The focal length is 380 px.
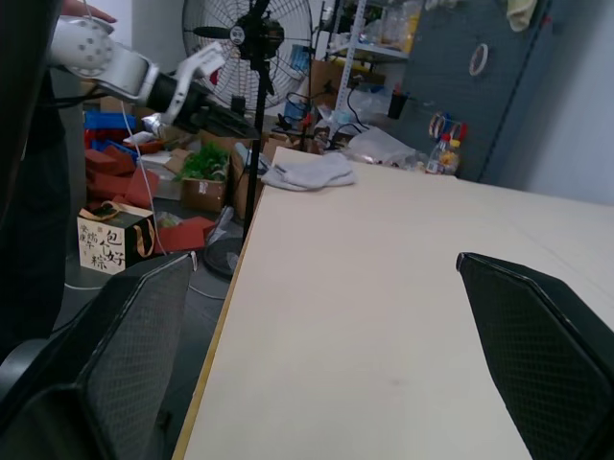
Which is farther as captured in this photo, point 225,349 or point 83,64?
point 83,64

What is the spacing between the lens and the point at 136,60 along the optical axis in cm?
40.3

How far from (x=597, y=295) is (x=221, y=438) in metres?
0.391

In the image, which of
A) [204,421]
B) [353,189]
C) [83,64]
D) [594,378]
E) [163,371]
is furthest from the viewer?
[353,189]

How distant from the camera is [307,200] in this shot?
1.656 feet

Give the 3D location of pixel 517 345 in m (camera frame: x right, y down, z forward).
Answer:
(0.043, 0.024, 0.076)

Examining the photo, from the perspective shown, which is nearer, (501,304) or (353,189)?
(501,304)

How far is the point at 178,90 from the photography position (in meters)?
0.432

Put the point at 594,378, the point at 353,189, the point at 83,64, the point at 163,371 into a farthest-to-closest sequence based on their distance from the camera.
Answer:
the point at 353,189, the point at 83,64, the point at 163,371, the point at 594,378

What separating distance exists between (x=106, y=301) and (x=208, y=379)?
158 millimetres

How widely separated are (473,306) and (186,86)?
0.425 meters

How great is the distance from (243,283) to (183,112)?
25.5 centimetres

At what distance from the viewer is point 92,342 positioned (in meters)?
0.059

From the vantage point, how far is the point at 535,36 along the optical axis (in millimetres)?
877

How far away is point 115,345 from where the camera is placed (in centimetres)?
6.1

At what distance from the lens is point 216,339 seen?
238 millimetres

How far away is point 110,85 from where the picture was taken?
15.59 inches

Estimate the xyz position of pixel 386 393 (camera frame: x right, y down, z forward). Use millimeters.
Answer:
(44, 92, 210)

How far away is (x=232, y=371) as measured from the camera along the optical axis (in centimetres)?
21.6

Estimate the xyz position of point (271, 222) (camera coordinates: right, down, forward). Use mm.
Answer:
(-39, -6, 423)

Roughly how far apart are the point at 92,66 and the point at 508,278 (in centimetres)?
43.5

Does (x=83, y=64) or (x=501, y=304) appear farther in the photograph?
(x=83, y=64)

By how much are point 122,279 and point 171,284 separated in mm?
13
